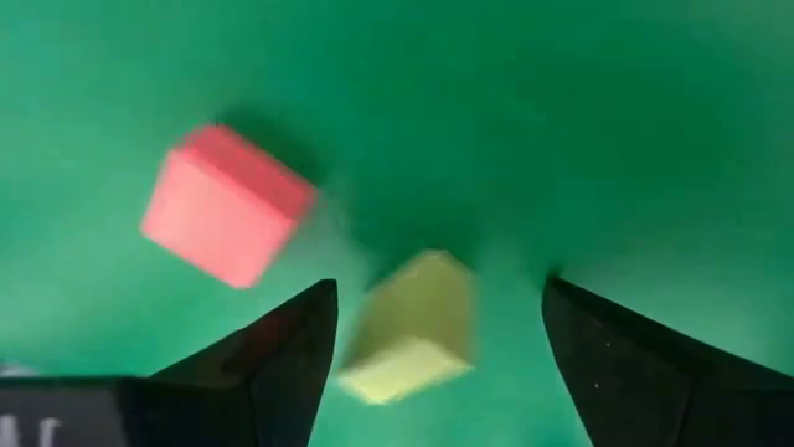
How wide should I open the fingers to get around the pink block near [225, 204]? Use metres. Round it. approx. 0.03 metres
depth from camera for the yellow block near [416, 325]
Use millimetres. approx. 88 millimetres
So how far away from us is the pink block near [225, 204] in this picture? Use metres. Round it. approx. 0.09 metres
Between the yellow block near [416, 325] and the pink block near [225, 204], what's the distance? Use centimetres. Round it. approx. 5 centimetres
